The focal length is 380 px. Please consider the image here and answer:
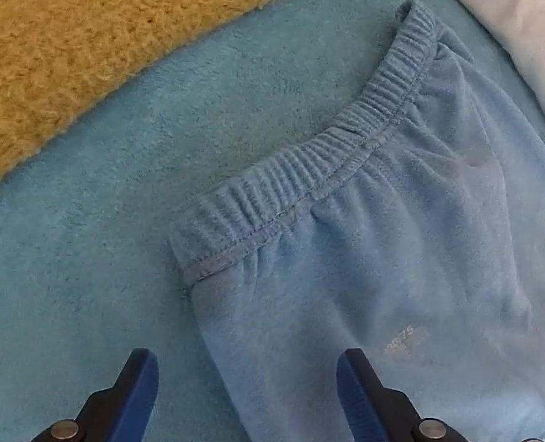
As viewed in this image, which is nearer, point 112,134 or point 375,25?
point 112,134

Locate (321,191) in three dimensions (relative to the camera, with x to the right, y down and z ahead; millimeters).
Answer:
(20, -12, 152)

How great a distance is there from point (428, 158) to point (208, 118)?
0.106 metres

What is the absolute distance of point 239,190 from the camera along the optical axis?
0.464ft

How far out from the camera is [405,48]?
0.183 meters

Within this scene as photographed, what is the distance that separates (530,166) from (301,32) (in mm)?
182

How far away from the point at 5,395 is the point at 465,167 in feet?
0.761

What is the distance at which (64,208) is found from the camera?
12.1 cm

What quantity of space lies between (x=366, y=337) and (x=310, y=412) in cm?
4.0

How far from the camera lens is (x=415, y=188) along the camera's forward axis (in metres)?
0.170

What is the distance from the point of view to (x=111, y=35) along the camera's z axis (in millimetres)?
115

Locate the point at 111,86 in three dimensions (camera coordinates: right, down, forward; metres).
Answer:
(-0.057, -0.050, 0.121)

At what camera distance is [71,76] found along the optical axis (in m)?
0.108

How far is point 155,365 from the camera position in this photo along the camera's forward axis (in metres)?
0.105

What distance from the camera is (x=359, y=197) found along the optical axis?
0.517 feet

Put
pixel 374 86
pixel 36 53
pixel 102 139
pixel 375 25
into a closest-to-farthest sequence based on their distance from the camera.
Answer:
pixel 36 53 < pixel 102 139 < pixel 374 86 < pixel 375 25

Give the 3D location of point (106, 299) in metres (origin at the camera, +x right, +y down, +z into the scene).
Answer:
(-0.059, 0.027, 0.122)

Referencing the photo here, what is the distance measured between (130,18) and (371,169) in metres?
0.117

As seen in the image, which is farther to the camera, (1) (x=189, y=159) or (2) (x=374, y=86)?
(2) (x=374, y=86)

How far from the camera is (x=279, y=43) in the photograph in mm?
169

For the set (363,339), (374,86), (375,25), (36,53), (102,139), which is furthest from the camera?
(375,25)

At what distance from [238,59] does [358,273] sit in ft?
0.352

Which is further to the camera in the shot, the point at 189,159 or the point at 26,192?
the point at 189,159
